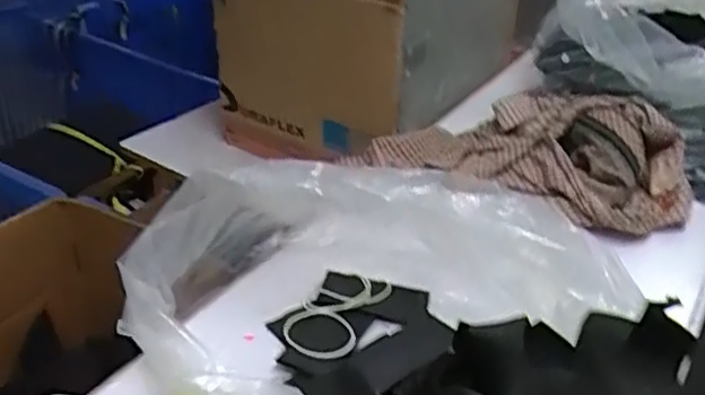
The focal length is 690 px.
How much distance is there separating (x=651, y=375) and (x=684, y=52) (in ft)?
1.596

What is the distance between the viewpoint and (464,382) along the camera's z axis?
0.466 metres

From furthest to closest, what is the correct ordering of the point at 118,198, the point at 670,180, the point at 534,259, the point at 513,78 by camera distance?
the point at 118,198 > the point at 513,78 > the point at 670,180 > the point at 534,259

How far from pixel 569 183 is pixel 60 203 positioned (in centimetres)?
75.7

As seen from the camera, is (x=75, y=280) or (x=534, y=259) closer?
(x=534, y=259)

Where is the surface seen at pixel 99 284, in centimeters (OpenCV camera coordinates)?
(-41.8, 14.5, 113.8)

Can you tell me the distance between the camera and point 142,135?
3.397 ft

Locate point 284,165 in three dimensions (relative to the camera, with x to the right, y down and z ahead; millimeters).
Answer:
(-56, -27, 565)

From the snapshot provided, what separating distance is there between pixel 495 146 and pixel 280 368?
1.318 feet

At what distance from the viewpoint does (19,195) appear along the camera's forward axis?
4.204 ft

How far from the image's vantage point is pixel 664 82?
85.5 cm

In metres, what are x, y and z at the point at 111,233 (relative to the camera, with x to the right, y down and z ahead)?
(-0.380, 0.056, 1.083)

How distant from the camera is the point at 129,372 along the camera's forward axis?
567 millimetres

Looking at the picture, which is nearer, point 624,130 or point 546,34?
point 624,130

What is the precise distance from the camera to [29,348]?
117.1 centimetres

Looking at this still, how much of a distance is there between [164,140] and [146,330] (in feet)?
1.819

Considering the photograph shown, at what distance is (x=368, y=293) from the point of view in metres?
0.641

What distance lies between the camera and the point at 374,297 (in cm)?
64.0

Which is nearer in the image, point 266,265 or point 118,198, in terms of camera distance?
point 266,265

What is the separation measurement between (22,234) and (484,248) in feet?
2.608

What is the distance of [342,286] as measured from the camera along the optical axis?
645mm

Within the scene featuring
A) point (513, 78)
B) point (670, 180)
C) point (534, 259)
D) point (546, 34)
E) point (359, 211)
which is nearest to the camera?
point (534, 259)

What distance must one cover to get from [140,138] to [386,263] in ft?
1.699
